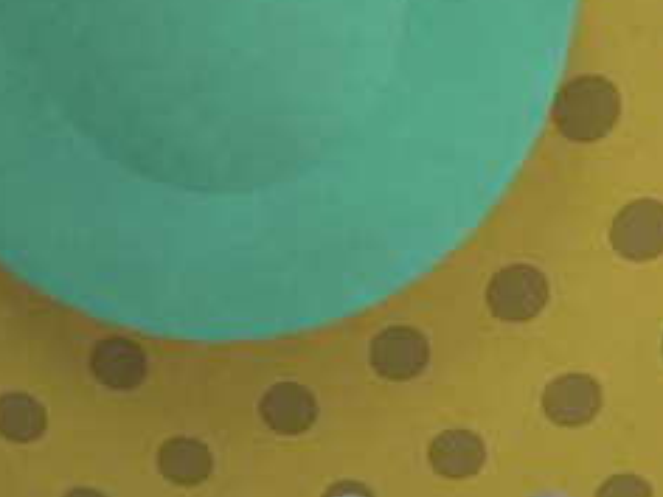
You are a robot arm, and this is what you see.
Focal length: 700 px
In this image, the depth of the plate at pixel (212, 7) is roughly 7.9 inches.
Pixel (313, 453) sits 9.4 inches from the camera.
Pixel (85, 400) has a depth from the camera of 9.2 inches.
